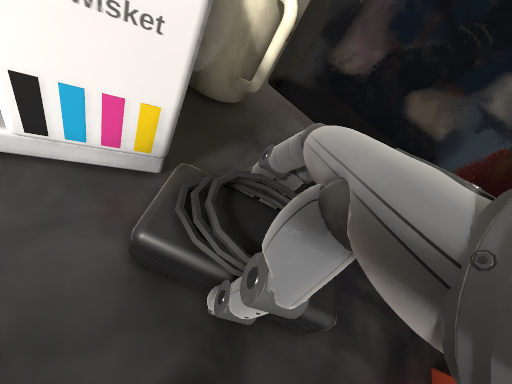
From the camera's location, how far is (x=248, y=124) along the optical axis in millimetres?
303

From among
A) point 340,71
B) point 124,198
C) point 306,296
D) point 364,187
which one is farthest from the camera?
point 340,71

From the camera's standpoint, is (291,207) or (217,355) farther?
(217,355)

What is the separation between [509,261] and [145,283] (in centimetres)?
16.6

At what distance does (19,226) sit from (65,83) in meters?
0.085

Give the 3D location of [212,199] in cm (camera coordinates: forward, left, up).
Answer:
(14.3, 2.4, -0.4)

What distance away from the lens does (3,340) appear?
0.120 metres

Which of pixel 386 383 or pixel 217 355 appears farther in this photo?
pixel 386 383

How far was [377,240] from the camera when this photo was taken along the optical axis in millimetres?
66

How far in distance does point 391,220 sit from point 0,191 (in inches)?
8.07

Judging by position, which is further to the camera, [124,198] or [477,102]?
[477,102]

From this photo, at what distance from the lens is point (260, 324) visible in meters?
0.176

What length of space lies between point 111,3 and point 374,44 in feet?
0.704

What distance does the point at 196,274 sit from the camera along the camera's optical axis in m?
0.151

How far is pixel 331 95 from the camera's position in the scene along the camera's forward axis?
27.3 cm

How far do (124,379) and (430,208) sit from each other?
0.513 ft

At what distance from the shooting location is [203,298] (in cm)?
17.0

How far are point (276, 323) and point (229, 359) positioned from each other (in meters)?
0.041

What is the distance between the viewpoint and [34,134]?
0.497ft

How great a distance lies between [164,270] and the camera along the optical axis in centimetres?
15.8

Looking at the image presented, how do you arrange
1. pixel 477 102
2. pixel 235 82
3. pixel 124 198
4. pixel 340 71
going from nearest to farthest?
pixel 124 198
pixel 477 102
pixel 340 71
pixel 235 82

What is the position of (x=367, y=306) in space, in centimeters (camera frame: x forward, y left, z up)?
(22.7, -9.8, -10.0)

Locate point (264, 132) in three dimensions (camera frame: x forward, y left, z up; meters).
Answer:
(0.309, -0.010, 0.071)
